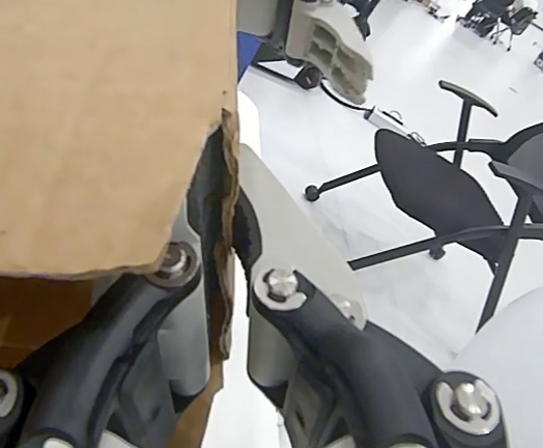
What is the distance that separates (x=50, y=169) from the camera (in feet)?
0.231

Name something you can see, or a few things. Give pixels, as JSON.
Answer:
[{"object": "black office chair", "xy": [491, 186]}]

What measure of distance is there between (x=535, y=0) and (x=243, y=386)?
7100 mm

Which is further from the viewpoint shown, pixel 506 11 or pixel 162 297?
pixel 506 11

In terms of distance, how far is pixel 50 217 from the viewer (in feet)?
0.217

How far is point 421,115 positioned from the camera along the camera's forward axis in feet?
11.168

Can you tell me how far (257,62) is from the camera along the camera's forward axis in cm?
260.5

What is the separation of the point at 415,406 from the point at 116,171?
5.5 centimetres

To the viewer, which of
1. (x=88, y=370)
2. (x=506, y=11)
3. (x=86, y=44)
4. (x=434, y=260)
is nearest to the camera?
(x=88, y=370)

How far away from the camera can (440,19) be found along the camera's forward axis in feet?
19.190

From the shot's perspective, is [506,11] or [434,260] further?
[506,11]

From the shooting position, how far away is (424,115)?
11.310 feet

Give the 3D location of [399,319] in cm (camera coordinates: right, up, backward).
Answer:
(41.7, -31.0, -172.8)

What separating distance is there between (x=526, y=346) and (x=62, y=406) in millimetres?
343

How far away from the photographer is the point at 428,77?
419.4 cm

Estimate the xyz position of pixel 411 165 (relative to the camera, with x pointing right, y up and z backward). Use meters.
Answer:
(0.438, 0.184, -1.586)

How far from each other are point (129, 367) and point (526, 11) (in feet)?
23.607

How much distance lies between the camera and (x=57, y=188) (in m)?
0.069
